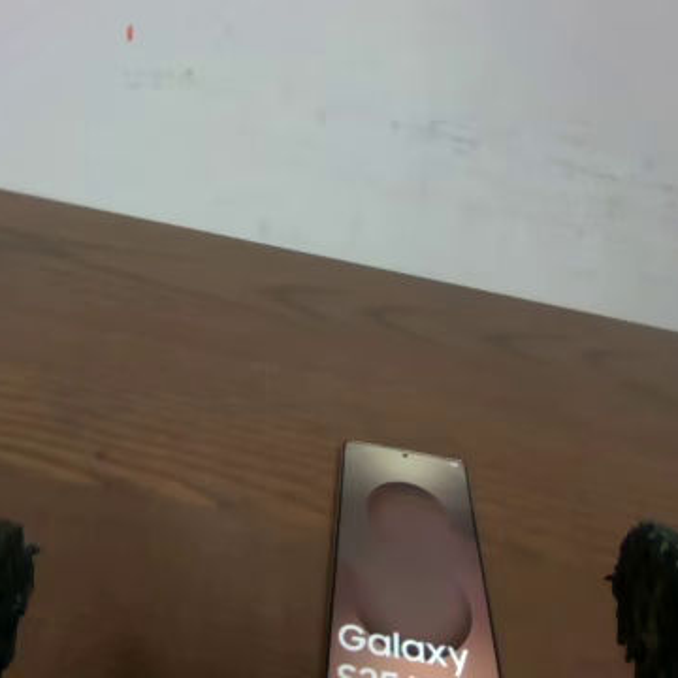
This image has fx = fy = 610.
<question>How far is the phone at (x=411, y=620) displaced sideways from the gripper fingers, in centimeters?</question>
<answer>3.7 cm to the right, approximately.</answer>
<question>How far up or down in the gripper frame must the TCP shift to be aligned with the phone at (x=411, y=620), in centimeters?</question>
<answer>It's 15.9 cm down.</answer>
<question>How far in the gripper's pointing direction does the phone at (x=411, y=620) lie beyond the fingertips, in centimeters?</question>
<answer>11.8 cm from the fingertips.</answer>
